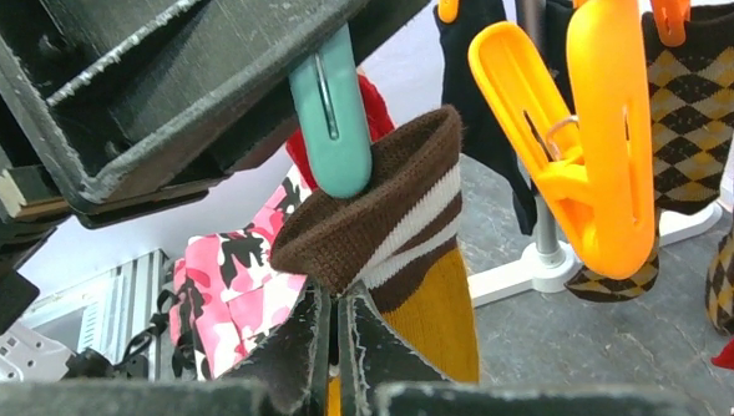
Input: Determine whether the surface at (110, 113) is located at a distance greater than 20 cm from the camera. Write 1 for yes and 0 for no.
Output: 0
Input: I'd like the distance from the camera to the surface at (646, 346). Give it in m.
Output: approximately 0.531 m
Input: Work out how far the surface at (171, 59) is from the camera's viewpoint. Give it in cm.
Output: approximately 11.6 cm
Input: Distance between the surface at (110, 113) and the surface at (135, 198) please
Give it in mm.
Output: approximately 24 mm
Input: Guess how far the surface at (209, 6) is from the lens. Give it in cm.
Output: approximately 11.2 cm
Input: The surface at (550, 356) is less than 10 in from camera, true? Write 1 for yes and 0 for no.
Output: 0
